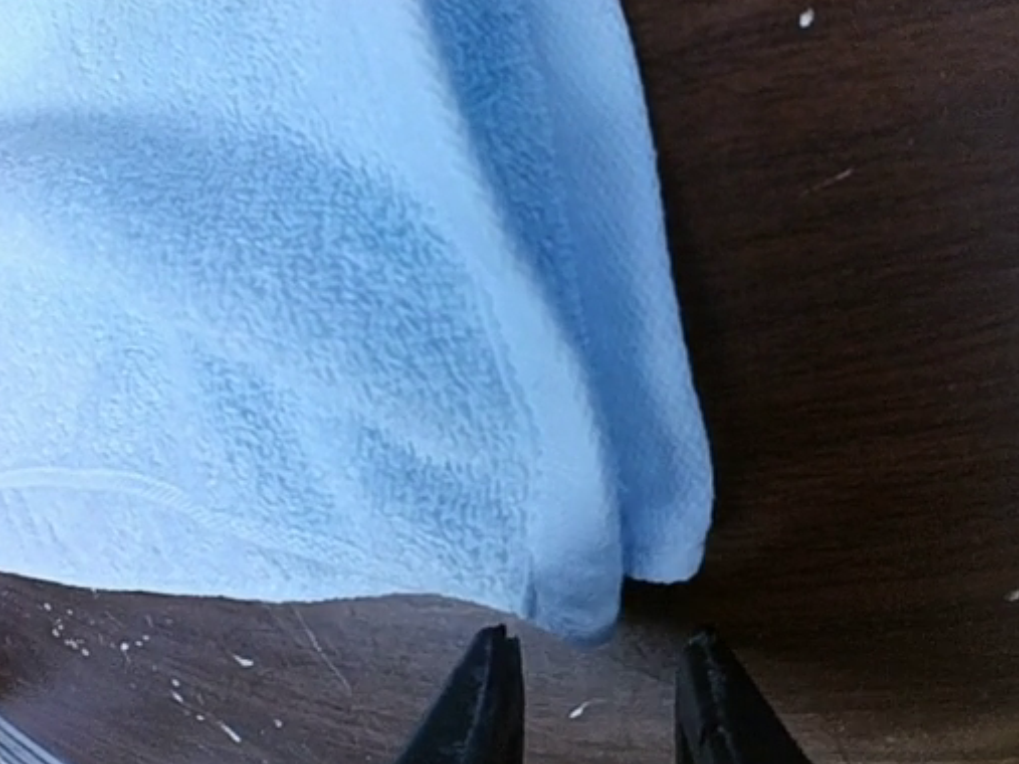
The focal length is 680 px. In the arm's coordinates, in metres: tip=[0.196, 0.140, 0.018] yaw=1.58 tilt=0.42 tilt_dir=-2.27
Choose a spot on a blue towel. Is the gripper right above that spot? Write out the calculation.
Blue towel: at (306, 316)
Spot straight below the gripper: (613, 629)
Error right in the picture ≈ -0.048 m
Error up in the picture ≈ 0.050 m
Picture right, in the arm's axes = (cos(yaw), sin(yaw)) = (cos(1.58), sin(1.58)) = (-0.009, 1.000)
Picture up, in the arm's axes = (-sin(yaw), cos(yaw)) = (-1.000, -0.009)
Move = error right × picture right + error up × picture up = -0.048 × (-0.009, 1.000) + 0.050 × (-1.000, -0.009) = (-0.050, -0.048) m
New position = tip + move = (0.196, 0.140) + (-0.050, -0.048) = (0.146, 0.092) m
Distance to move = √((-0.050)² + (-0.048)²) = 0.069 m
Lined up (within 0.02 m)? 0.069 ≥ 0.02, so no
